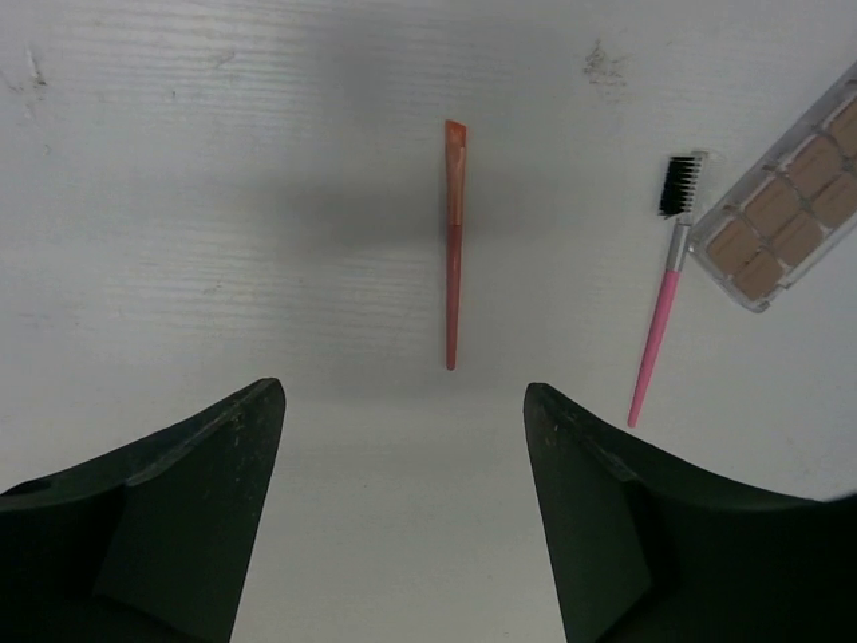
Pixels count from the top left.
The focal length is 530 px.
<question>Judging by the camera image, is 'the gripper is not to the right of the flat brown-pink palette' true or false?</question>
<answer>True.</answer>
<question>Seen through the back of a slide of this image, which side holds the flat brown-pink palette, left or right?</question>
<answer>Left.</answer>
